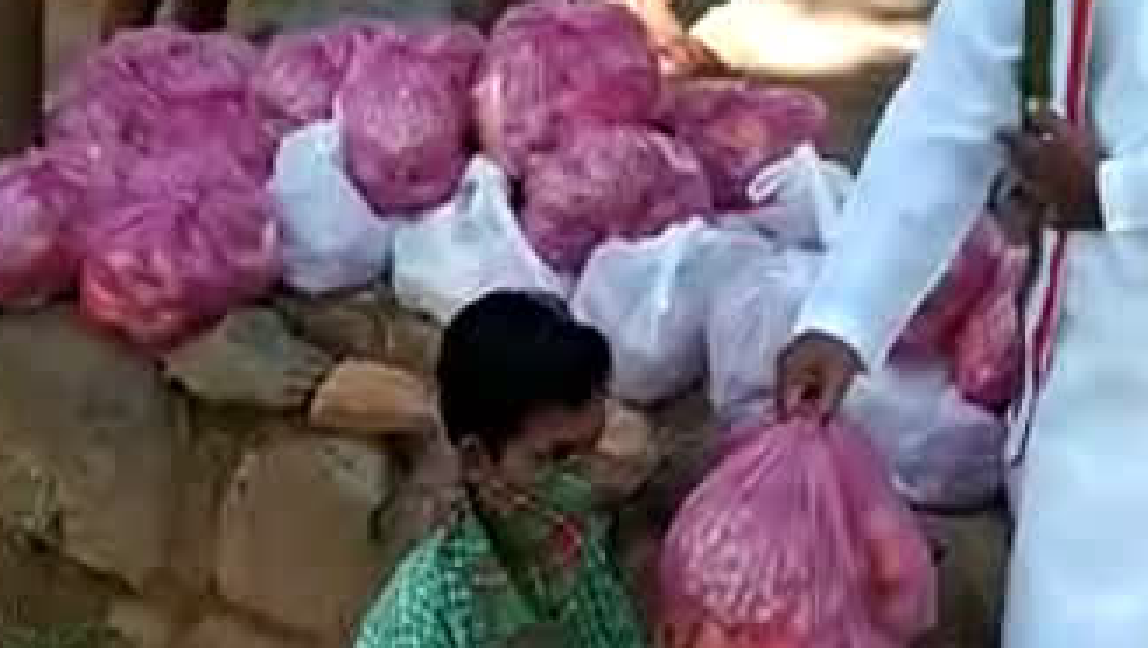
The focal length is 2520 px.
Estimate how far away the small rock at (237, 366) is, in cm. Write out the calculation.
Edge pixels: (162, 359), (334, 360)
Real size ≈ 23.8 cm
Size in the image = √((334 - 162)² + (360 - 359)²) = 172 px
Depth = focal length · real size / size in the image = 2520 · 23.8 / 172 = 348.7 cm
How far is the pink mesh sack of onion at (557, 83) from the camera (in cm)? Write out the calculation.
Edge pixels: (474, 123), (658, 51)
Real size ≈ 28.4 cm
Size in the image = √((658 - 474)² + (123 - 51)²) = 198 px
Depth = focal length · real size / size in the image = 2520 · 28.4 / 198 = 361.5 cm
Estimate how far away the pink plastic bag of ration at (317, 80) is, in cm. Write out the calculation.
Edge pixels: (377, 24), (284, 128)
Real size ≈ 21.2 cm
Size in the image = √((377 - 284)² + (128 - 24)²) = 140 px
Depth = focal length · real size / size in the image = 2520 · 21.2 / 140 = 381.6 cm
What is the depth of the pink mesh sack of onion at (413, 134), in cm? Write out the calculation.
Edge pixels: (404, 28), (404, 218)
Real size ≈ 27.1 cm
Size in the image = 218 - 28 = 190 px
Depth = focal length · real size / size in the image = 2520 · 27.1 / 190 = 359.4 cm
